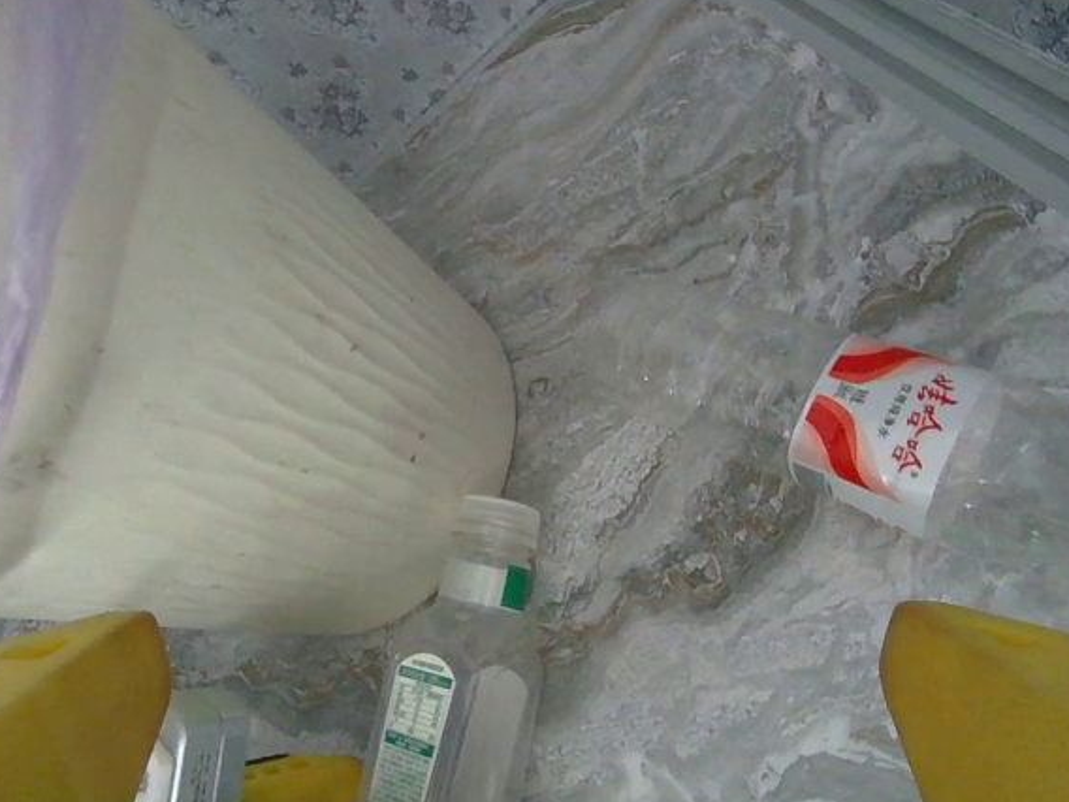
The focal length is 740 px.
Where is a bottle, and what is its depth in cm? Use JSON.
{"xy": [450, 746], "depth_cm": 29.5}
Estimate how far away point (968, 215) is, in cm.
32.2
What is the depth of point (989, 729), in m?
0.075
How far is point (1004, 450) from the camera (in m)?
0.280
